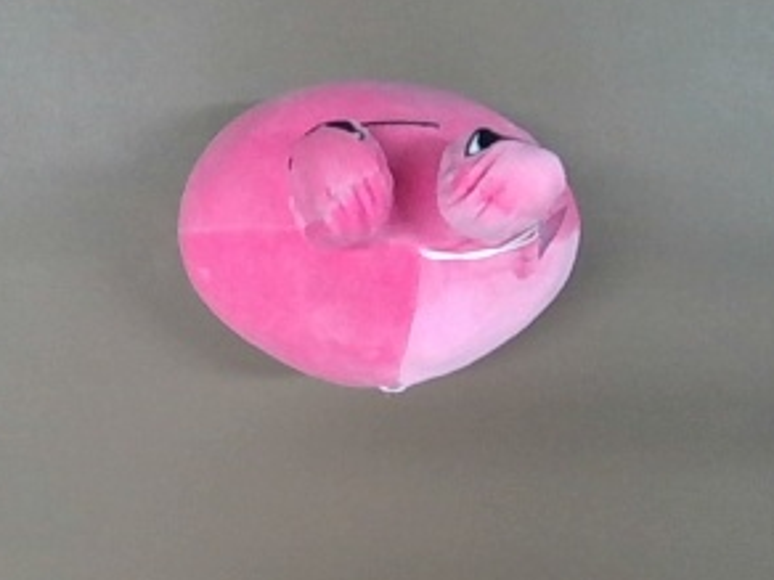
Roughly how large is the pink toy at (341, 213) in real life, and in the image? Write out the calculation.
Actual size ≈ 16.9 cm
Edges: (210, 148), (537, 311)
Size in pixels = √((537 - 210)² + (311 - 148)²) = 365 px
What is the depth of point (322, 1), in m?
0.545
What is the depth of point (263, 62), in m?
0.552
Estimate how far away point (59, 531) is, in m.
0.605
